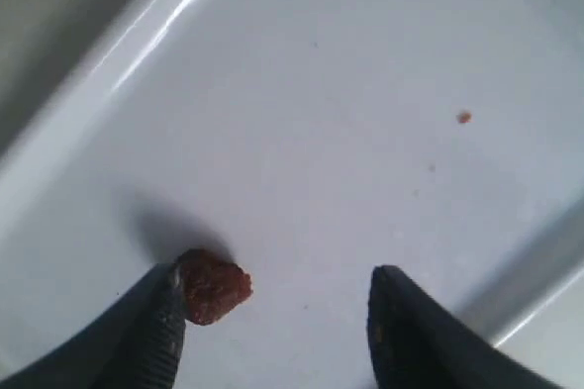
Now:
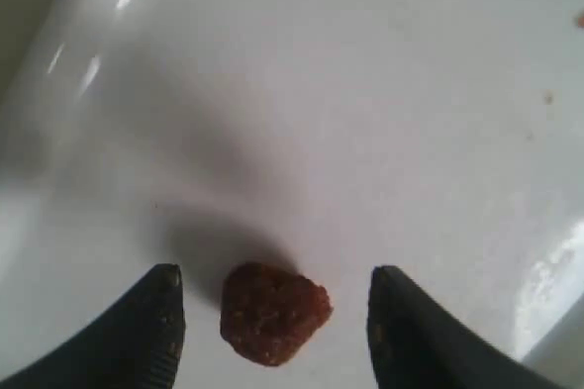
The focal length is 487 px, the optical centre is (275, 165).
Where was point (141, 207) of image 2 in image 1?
[120, 197]
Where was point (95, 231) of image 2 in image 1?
[84, 210]
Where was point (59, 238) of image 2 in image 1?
[57, 212]
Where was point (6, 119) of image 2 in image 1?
[31, 121]
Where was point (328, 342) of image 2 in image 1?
[249, 317]
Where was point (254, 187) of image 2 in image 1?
[206, 192]
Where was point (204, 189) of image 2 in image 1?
[168, 189]
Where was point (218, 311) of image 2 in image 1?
hidden
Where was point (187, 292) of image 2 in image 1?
[147, 265]
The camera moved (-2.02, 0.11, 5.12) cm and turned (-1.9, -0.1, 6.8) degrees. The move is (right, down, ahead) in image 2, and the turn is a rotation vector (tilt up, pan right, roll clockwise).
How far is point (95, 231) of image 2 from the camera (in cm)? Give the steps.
Same point in image 1: (84, 210)
Lens distortion: small
Without the rotation = (84, 210) rotated by (1.9, 0.1, -6.8) degrees = (91, 216)
Parallax in y = 216 - 231 = -15 px
Pixels from centre = 216 - 165 = 51 px
Depth = (focal length * move down - pixels from centre * move ahead) / parallax = (487 * 0.11 - 51 * 5.12) / (-15) = (53.57 - 261.12) / (-15) = -207.55 / (-15) = 13.8 cm
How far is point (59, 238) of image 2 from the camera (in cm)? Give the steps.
Same point in image 1: (57, 212)
Lens distortion: small
Without the rotation = (57, 212) rotated by (1.9, 0.1, -6.8) degrees = (65, 221)
Parallax in y = 221 - 238 = -17 px
Pixels from centre = 221 - 165 = 56 px
Depth = (focal length * move down - pixels from centre * move ahead) / parallax = (487 * 0.11 - 56 * 5.12) / (-17) = (53.57 - 286.72) / (-17) = -233.15 / (-17) = 13.7 cm
